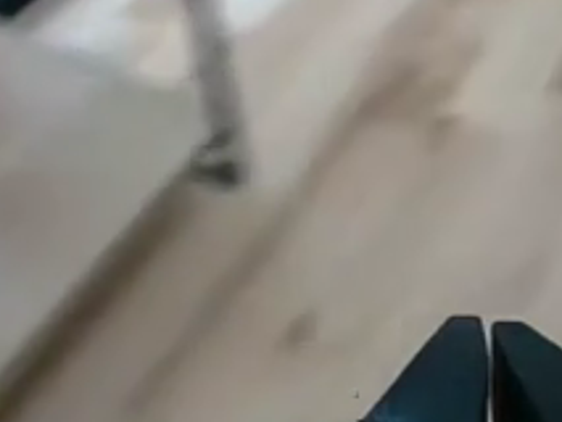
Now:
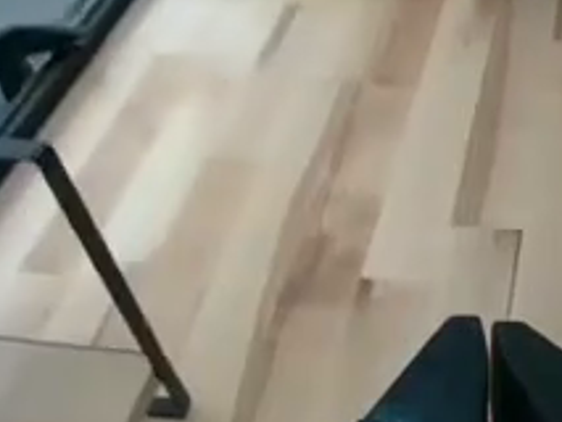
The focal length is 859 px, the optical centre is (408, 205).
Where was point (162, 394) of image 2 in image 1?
[212, 162]
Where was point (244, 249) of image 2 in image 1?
[337, 51]
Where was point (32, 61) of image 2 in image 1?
out of view
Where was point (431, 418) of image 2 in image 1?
on the gripper
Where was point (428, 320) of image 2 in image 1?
[498, 169]
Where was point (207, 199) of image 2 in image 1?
out of view
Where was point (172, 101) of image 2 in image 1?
out of view
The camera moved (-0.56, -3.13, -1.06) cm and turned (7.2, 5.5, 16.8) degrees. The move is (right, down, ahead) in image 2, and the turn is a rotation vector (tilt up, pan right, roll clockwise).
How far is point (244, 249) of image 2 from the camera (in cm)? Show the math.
Match in image 1: (337, 51)
Lens distortion: small
Corrected for the turn = (337, 51) rotated by (-7.2, -5.5, -16.8) degrees = (229, 197)
Shift in y = 197 - 249 = -52 px
Pixels from centre = 197 - 205 = -8 px
Depth = (focal length × move down - pixels from centre × move ahead) / shift = (859 × (-3.13) - (-8) × (-1.06)) / (-52) = (-2688.67 - 8.48) / (-52) = -2697.15 / (-52) = 51.9 cm
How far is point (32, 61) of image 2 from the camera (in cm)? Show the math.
Match in image 1: out of view, so can't triangulate
Estimated depth ≈ 66.6 cm
